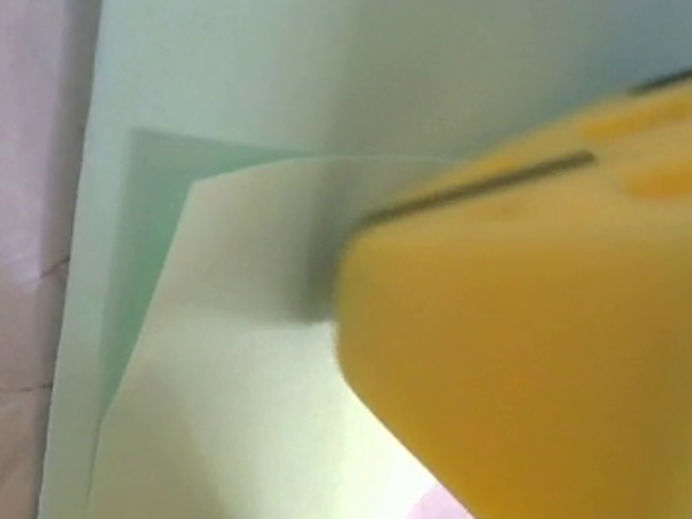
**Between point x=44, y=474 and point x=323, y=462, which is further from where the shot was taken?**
Point x=323, y=462

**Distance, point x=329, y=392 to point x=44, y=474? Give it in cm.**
3.3 cm

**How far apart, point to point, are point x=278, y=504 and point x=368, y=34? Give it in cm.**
5.1 cm

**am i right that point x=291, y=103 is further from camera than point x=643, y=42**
No

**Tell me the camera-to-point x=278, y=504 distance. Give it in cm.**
8.6 cm

